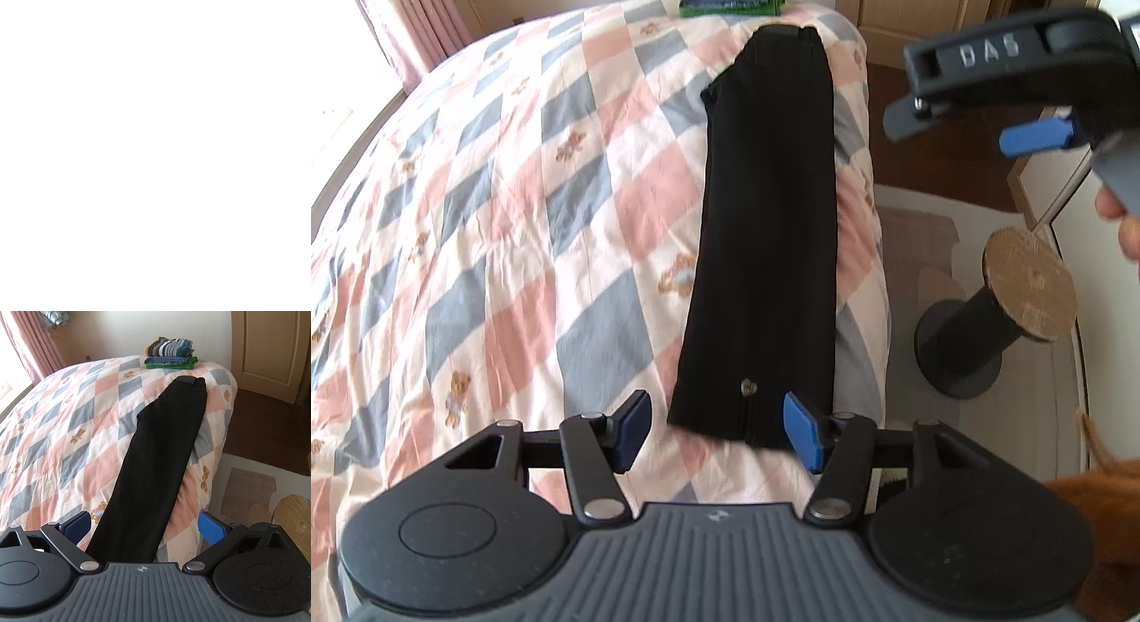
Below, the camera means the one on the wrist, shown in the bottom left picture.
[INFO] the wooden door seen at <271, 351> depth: 113.5 cm
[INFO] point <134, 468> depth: 51.2 cm
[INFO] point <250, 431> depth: 128.2 cm
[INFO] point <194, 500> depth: 45.2 cm
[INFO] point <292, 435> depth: 120.6 cm
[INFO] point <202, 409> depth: 62.0 cm
